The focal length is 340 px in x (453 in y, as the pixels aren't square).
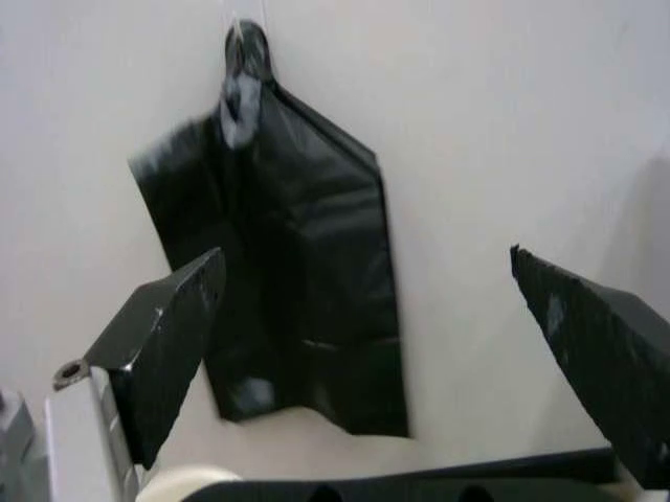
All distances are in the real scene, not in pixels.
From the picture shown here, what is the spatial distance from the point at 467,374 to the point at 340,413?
0.695 feet

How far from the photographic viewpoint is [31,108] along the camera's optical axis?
471 mm

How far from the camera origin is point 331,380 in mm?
519

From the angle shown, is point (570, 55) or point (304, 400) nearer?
point (570, 55)

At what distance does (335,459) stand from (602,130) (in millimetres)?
558

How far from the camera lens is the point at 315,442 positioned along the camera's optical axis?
599mm

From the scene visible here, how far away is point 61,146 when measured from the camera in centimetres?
48.3

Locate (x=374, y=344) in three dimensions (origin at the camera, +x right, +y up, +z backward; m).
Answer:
(0.062, -0.099, -0.489)

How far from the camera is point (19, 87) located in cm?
46.4

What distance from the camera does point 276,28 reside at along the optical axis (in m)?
0.437

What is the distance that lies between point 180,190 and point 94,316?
250 millimetres

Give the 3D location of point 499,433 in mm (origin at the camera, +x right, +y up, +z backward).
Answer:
(291, -233, -581)

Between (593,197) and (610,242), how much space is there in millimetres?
62

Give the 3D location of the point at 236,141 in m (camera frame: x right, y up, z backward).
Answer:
(-0.122, 0.108, -0.439)

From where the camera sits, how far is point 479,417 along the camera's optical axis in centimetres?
57.4

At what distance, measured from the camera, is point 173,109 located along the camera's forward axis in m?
0.466

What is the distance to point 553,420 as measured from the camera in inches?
22.45

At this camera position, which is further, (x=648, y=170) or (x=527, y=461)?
(x=527, y=461)

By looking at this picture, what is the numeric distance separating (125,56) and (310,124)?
0.261 metres

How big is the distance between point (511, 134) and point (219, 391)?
513mm
